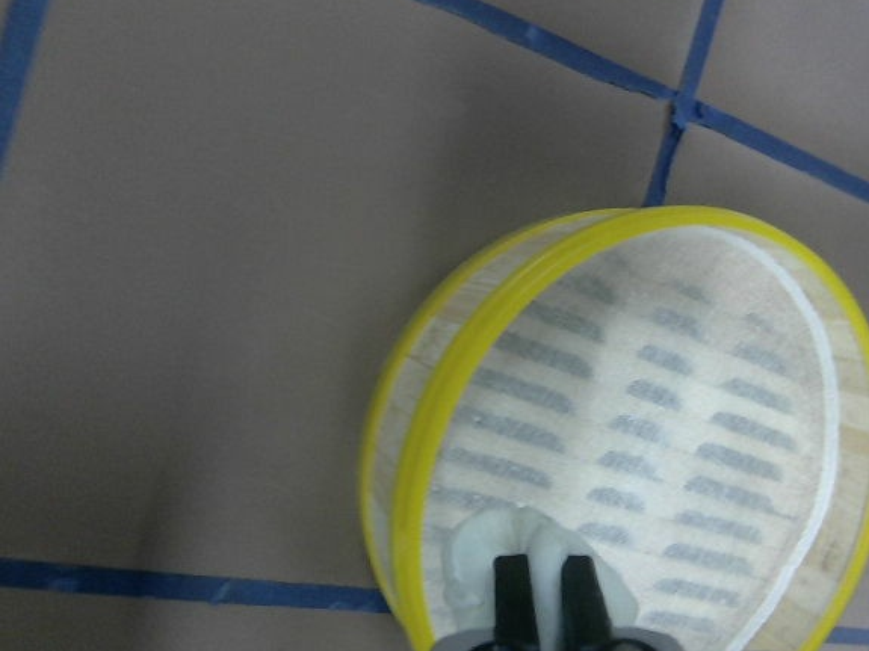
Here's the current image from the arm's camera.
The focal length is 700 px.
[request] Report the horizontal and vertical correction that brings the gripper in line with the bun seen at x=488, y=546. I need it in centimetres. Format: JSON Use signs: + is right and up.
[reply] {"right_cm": -1.2, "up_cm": 1.0}
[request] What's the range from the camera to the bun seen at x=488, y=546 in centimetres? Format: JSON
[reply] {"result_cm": 16.8}
